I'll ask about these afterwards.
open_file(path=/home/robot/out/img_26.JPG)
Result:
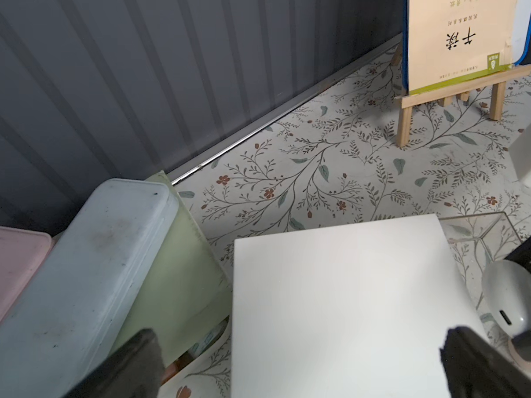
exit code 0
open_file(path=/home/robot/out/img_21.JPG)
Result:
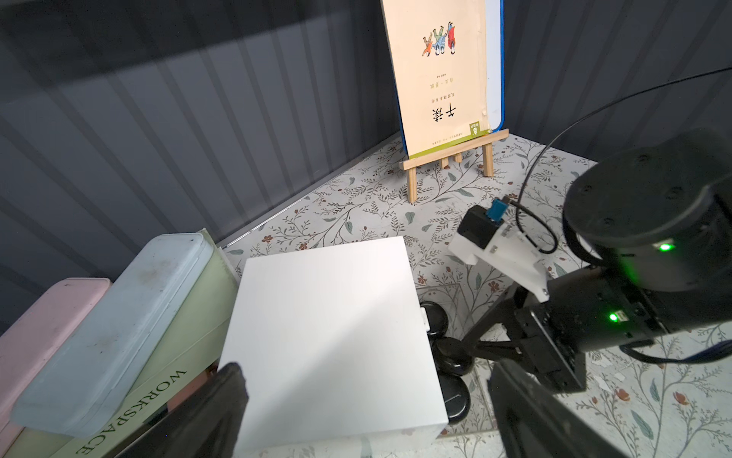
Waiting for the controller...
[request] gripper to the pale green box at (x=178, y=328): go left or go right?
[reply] left
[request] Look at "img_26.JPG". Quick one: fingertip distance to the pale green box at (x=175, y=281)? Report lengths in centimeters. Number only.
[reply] 20.9
